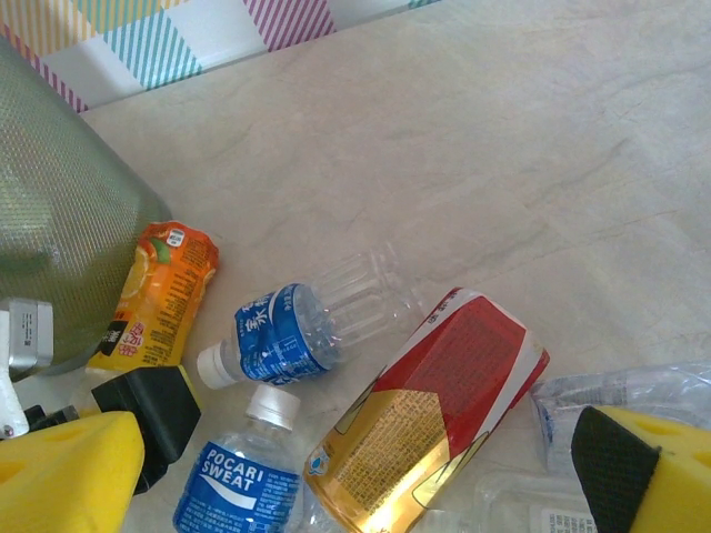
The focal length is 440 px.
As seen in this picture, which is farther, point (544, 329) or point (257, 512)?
point (544, 329)

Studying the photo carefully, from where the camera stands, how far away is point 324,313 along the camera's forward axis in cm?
27.6

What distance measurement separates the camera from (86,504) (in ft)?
0.249

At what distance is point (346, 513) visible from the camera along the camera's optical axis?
0.695ft

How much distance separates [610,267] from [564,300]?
0.039 meters

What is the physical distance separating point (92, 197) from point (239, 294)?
134 mm

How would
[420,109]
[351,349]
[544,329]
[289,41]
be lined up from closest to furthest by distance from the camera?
[544,329], [351,349], [420,109], [289,41]

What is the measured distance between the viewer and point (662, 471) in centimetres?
6.8

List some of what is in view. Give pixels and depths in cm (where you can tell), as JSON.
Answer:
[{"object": "white-capped Pocari Sweat bottle", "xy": [239, 489], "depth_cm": 23.7}, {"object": "crushed clear bottle", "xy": [622, 391]}, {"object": "blue-labelled clear bottle", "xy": [279, 329]}, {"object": "red-and-gold labelled bottle", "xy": [428, 416], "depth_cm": 22.1}]

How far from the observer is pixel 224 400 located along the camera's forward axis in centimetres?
32.8

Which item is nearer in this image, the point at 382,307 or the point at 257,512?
the point at 257,512

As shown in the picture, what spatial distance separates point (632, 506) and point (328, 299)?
0.276 m

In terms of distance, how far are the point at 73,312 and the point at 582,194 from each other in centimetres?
39.7

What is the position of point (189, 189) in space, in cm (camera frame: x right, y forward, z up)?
(-16.6, 45.0, 8.1)

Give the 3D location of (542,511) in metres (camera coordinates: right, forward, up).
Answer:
(0.089, 0.199, -0.112)

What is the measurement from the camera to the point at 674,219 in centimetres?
29.4

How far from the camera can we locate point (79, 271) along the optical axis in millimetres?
323

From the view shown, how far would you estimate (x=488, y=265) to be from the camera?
0.317m
